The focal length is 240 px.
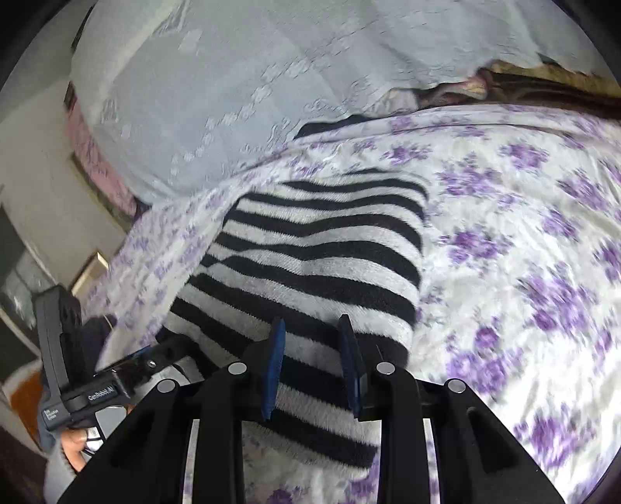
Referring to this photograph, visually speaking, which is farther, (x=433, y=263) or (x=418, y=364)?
(x=433, y=263)

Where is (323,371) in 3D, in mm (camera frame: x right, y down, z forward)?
(6, 59, 121)

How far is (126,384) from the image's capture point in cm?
9.9

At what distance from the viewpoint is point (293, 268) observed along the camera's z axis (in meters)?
0.172

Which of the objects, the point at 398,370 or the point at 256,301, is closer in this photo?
the point at 398,370

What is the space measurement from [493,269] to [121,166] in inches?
47.67

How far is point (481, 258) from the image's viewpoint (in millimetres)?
147

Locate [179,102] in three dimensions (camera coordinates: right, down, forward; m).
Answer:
(-0.383, -0.467, 0.491)

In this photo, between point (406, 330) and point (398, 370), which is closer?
point (398, 370)

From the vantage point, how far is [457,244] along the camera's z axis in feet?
0.549

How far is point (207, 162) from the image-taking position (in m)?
0.654

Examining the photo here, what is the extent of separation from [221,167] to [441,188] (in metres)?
0.641

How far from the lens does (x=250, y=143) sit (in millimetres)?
570

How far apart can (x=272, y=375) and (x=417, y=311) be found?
10.8 centimetres

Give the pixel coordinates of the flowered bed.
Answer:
(523, 232)

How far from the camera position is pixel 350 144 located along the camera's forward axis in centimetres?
34.9

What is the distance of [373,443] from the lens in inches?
3.69

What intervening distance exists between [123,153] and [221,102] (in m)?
0.557
